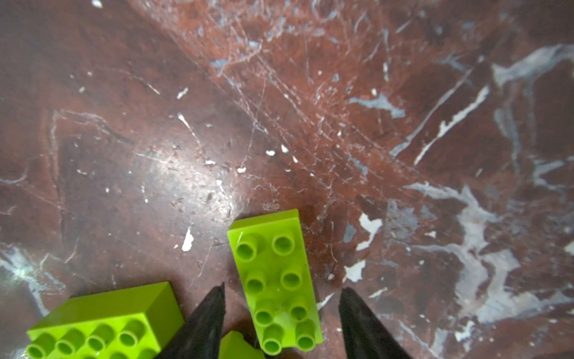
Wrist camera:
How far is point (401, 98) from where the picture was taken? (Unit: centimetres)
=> around 7.9 centimetres
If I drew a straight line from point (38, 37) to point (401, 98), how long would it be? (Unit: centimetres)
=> around 14.7 centimetres
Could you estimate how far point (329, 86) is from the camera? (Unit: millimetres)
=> around 79 millimetres
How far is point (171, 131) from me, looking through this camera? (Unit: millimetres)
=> around 88 millimetres
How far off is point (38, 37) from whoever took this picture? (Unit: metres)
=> around 0.082 metres
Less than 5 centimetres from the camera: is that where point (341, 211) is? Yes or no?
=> no
